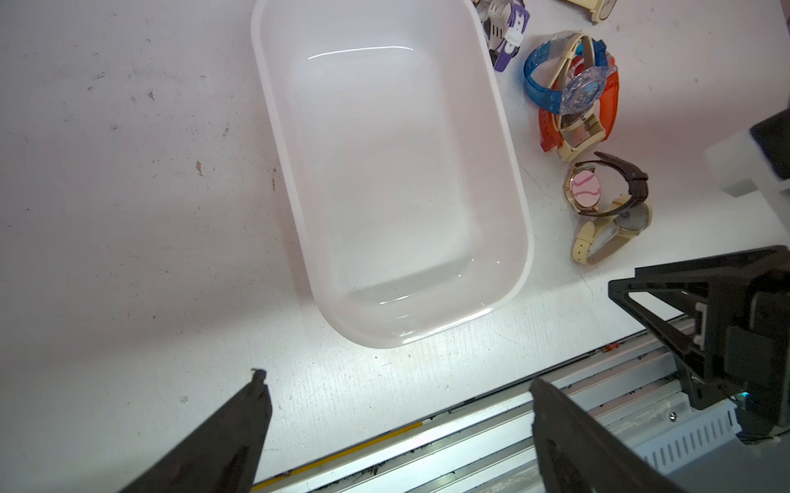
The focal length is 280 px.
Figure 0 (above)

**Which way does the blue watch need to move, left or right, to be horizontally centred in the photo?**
left

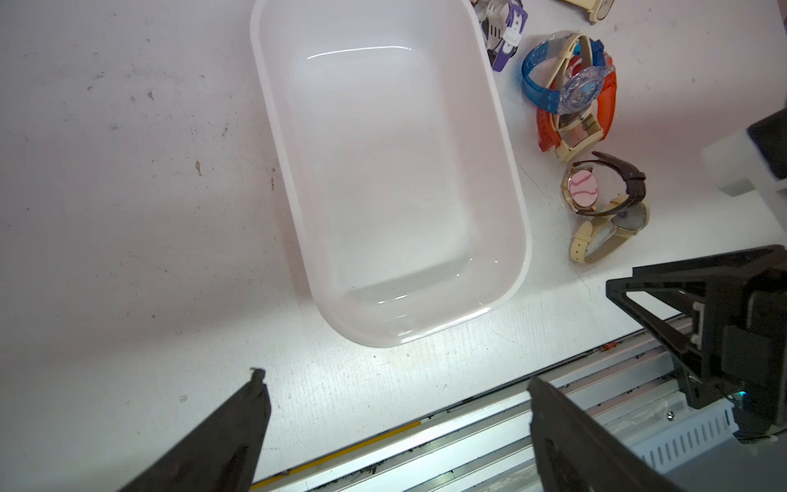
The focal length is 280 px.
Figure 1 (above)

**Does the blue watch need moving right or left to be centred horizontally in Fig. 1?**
left

